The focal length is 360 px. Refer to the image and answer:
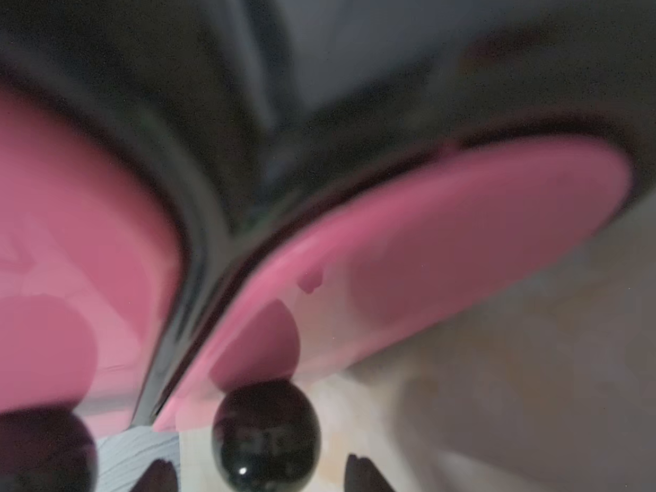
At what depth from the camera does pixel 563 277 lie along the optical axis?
0.075m

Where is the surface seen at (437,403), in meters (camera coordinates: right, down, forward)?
(0.027, 0.038, 0.096)

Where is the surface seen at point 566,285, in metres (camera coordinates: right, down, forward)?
(0.042, 0.007, 0.074)

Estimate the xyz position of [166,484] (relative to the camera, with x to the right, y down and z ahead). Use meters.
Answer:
(-0.037, 0.052, 0.075)

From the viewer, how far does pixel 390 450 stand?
0.360ft

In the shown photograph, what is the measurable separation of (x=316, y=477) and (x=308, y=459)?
77mm

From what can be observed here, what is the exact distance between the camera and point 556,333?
7.5 cm

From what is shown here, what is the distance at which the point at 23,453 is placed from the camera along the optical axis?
0.055 m

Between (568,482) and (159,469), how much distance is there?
0.275ft

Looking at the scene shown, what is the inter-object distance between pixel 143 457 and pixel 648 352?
0.497 metres

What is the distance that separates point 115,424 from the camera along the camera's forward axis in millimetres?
93

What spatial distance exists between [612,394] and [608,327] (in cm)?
1.0

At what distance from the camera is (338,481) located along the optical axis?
0.132 metres

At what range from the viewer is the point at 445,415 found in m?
0.095

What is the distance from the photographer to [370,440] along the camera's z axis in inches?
4.59

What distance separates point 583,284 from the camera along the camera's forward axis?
0.236ft

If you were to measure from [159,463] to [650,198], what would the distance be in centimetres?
11.0
